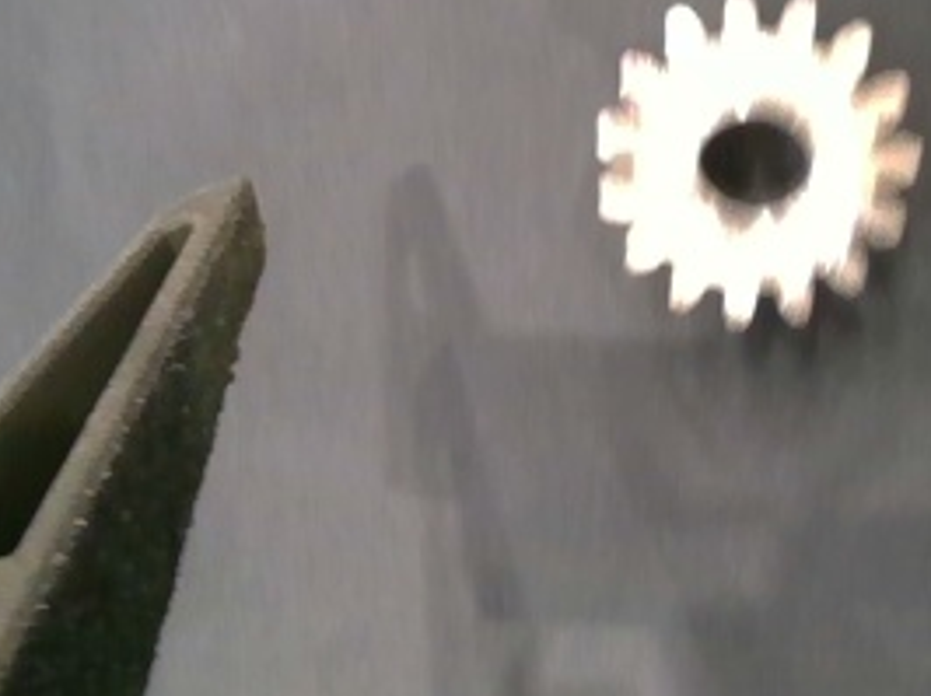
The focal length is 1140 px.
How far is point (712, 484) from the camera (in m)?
0.183
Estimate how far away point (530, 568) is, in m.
0.190
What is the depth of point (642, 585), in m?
0.187
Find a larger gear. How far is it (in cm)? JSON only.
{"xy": [775, 215], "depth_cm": 15.7}
